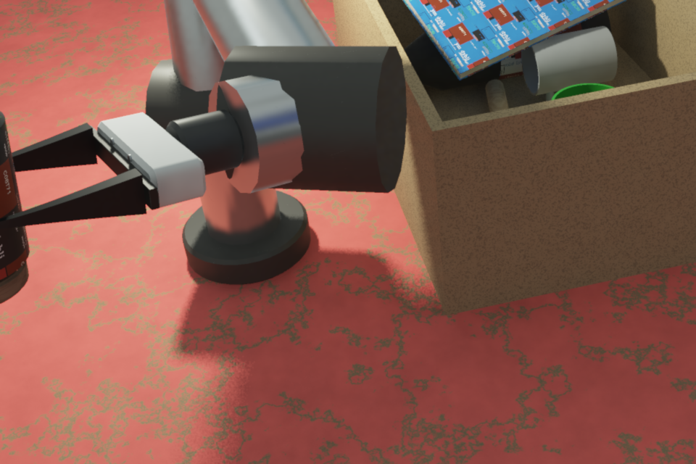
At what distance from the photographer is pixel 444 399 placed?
0.940 meters

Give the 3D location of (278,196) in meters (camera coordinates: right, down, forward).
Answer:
(-0.082, -0.041, 1.177)

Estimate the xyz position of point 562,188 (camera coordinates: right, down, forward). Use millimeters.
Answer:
(205, -42, 966)

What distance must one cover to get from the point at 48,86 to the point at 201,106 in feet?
2.100

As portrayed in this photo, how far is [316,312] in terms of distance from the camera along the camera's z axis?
3.475 ft

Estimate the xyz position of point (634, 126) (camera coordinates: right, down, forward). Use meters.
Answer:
(0.266, -0.098, 0.940)

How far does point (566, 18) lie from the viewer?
1.270 m

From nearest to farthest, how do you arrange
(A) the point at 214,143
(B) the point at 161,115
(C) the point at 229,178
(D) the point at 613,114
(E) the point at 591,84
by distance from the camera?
(A) the point at 214,143 < (C) the point at 229,178 < (D) the point at 613,114 < (B) the point at 161,115 < (E) the point at 591,84

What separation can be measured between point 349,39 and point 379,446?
25.28 inches

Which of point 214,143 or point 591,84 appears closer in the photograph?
point 214,143

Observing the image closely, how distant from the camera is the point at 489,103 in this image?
1.321 metres

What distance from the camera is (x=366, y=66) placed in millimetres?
714

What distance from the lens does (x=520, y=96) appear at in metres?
1.362

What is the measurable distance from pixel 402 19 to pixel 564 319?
631 millimetres

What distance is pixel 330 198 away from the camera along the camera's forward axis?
1.225 meters

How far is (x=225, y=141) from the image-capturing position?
0.711 m

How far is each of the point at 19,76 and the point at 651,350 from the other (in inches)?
42.83

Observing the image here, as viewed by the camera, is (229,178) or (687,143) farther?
(687,143)

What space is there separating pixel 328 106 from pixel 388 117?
5.3 cm

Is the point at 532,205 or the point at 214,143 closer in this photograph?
the point at 214,143

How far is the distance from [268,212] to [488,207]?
0.264 meters

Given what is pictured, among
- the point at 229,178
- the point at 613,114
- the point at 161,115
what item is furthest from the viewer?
the point at 161,115

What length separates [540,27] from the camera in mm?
1265
